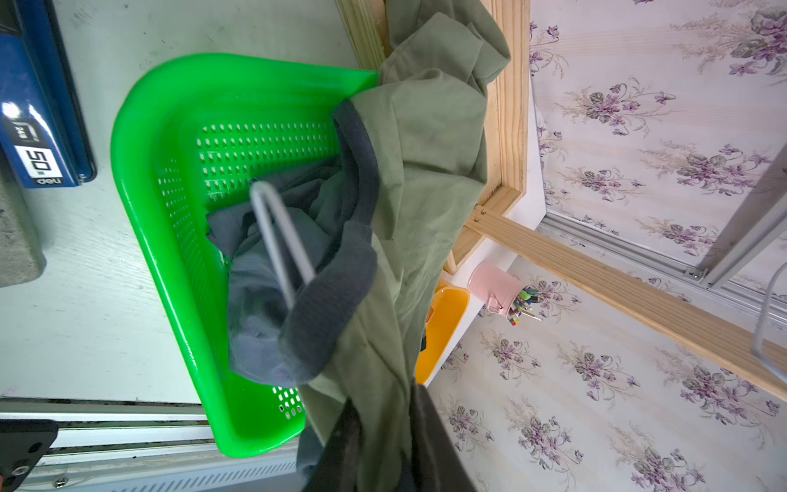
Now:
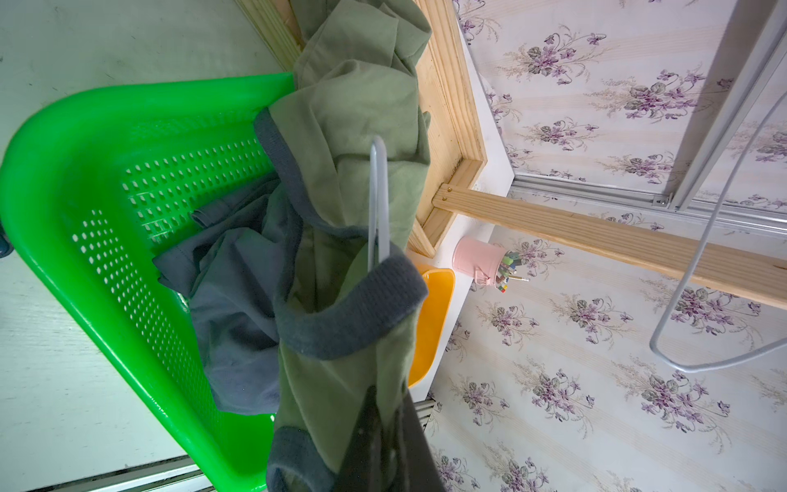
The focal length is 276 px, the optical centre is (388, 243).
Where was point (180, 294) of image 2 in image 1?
[221, 252]
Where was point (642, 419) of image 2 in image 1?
[629, 489]
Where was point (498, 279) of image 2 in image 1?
[511, 312]
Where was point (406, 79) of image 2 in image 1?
[479, 98]
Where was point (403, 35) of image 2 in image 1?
[483, 57]
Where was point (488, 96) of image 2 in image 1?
[539, 129]
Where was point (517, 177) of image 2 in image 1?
[548, 215]
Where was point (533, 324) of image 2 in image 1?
[534, 364]
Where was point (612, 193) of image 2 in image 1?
[643, 254]
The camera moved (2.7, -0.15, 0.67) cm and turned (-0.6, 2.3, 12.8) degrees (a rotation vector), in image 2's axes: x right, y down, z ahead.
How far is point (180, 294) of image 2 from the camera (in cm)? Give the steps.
Match in image 1: (221, 252)
Lens distortion: small
With the camera's turn undone = (221, 252) rotated by (0.6, -2.3, -12.8) degrees = (212, 288)
Shift in x = 212 - 180 = 32 px
Pixels from centre = 212 - 388 = -176 px
Depth = (focal length * move right - pixels from centre * move ahead) / shift = (276 * 2.7 - (-176) * 0.67) / 32 = (745.2 - (-117.92)) / 32 = 863.12 / 32 = 27.0 cm
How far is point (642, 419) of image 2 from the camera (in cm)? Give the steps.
Match in image 1: (629, 489)
Lens distortion: small, but non-square pixels can throw off triangulation
Estimated depth ~ 63.9 cm
